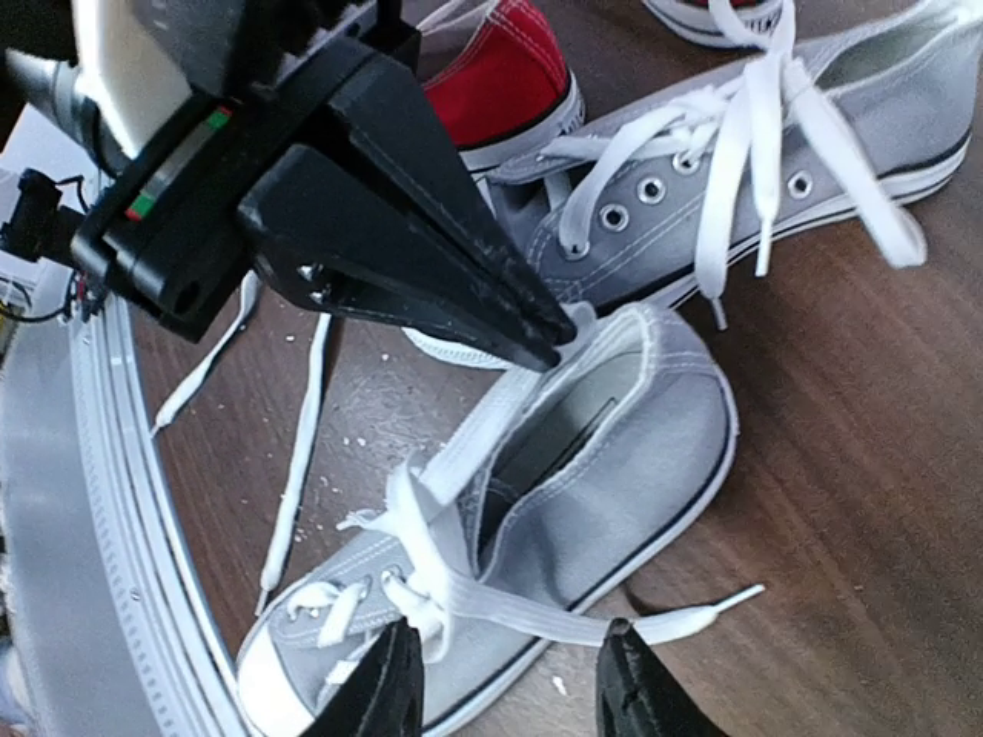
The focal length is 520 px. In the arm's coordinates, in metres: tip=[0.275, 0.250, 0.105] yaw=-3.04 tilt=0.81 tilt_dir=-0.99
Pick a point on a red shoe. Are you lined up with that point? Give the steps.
Red shoe: at (503, 92)
Going straight down, the gripper lands at: (605, 591)
Error right in the picture ≈ -0.022 m
Error up in the picture ≈ 0.192 m
Picture right, in the arm's axes = (cos(yaw), sin(yaw)) = (cos(-3.04), sin(-3.04)) = (-0.995, -0.101)
Picture up, in the arm's axes = (-sin(yaw), cos(yaw)) = (0.101, -0.995)
Move = error right × picture right + error up × picture up = -0.022 × (-0.995, -0.101) + 0.192 × (0.101, -0.995) = (0.041, -0.189) m
Target = tip + move = (0.275, 0.250) + (0.041, -0.189) = (0.316, 0.061) m
Distance to move = √(0.041² + (-0.189)²) = 0.193 m
Lined up (within 0.02 m)? 0.193 ≥ 0.02, so no
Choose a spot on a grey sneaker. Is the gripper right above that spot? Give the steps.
Grey sneaker: at (578, 469)
Going straight down, the gripper lands at: (605, 591)
Error right in the picture ≈ -0.001 m
Error up in the picture ≈ 0.039 m
Picture right, in the arm's axes = (cos(yaw), sin(yaw)) = (cos(-3.04), sin(-3.04)) = (-0.995, -0.101)
Picture up, in the arm's axes = (-sin(yaw), cos(yaw)) = (0.101, -0.995)
Move = error right × picture right + error up × picture up = -0.001 × (-0.995, -0.101) + 0.039 × (0.101, -0.995) = (0.005, -0.039) m
Target = tip + move = (0.275, 0.250) + (0.005, -0.039) = (0.280, 0.211) m
Distance to move = √(0.005² + (-0.039)²) = 0.039 m
Lined up (within 0.02 m)? 0.039 ≥ 0.02, so no
